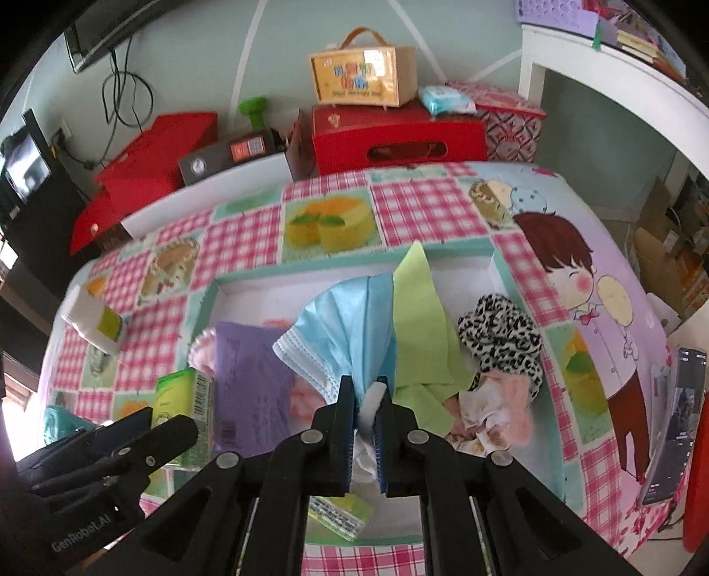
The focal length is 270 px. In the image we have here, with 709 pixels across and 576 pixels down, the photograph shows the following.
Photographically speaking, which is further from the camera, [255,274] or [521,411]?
[255,274]

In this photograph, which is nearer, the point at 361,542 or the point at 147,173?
the point at 361,542

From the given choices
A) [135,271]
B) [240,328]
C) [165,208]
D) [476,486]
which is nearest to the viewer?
[476,486]

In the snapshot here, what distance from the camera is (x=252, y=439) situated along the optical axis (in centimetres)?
16.4

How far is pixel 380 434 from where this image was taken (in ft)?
0.277

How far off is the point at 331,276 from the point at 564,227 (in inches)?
11.98

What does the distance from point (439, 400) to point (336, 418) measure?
9.6cm

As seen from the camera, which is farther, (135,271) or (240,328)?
(135,271)

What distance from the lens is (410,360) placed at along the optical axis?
0.626 feet

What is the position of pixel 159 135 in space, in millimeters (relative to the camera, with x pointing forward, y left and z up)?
(402, 469, 414)

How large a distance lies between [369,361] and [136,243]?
0.531 metres

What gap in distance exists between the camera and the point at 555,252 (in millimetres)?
256

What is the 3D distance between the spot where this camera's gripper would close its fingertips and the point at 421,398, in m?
0.055

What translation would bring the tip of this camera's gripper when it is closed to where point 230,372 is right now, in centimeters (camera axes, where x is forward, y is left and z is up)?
(4.0, 9.0, -0.5)

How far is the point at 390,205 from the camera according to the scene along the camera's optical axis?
32.2cm

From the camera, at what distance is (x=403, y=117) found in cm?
41.4

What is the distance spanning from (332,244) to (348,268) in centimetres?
5.7

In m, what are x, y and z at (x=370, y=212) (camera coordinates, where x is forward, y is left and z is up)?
(0.319, -0.014, 0.122)

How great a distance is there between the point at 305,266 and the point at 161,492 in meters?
0.278

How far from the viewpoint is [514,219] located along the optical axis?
0.291m

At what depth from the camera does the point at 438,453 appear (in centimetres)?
6.9

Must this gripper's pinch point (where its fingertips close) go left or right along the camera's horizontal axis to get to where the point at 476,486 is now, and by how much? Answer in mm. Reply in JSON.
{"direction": "right", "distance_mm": 33}

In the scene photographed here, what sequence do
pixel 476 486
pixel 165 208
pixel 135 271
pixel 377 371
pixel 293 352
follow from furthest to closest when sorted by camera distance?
1. pixel 165 208
2. pixel 135 271
3. pixel 293 352
4. pixel 377 371
5. pixel 476 486

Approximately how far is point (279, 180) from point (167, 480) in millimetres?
459

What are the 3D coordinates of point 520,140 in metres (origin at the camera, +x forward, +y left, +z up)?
(0.457, -0.374, 0.399)

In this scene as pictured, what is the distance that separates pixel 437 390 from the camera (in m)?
0.172

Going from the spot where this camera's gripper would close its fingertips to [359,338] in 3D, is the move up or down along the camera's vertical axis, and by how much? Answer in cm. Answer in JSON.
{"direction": "up", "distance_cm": 2.5}
